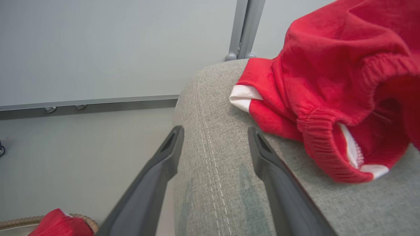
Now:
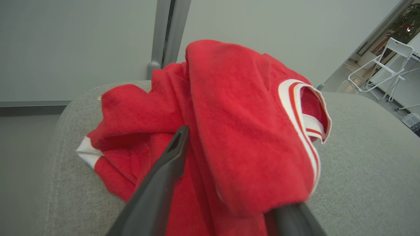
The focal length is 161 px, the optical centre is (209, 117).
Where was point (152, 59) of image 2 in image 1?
[229, 52]
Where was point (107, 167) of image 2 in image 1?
[260, 107]
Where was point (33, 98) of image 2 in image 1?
[137, 95]
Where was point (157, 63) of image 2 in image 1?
[234, 55]
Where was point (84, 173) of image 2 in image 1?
[229, 121]
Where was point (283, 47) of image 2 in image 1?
hidden
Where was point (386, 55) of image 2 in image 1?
out of view
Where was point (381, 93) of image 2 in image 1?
out of view
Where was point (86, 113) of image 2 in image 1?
[210, 82]
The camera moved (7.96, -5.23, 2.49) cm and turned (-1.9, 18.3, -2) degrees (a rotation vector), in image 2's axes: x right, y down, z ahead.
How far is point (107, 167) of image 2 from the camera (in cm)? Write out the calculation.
Same point in image 1: (260, 107)
Lens distortion: small
Corrected for the turn = (260, 107) rotated by (1.9, -18.3, 2) degrees = (207, 103)
Disparity in x = 207 - 107 = 100 px
Pixels from centre = 207 - 209 = -2 px
Depth = (focal length · move right - pixels from centre · move ahead) / disparity = (161 · 7.96 - (-2) · 2.49) / 100 = (1281.56 - (-4.98)) / 100 = 1286.54 / 100 = 12.9 cm
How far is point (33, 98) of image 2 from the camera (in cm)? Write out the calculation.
Same point in image 1: (137, 95)
Lens distortion: too large to triangulate
Depth ≈ 43.1 cm
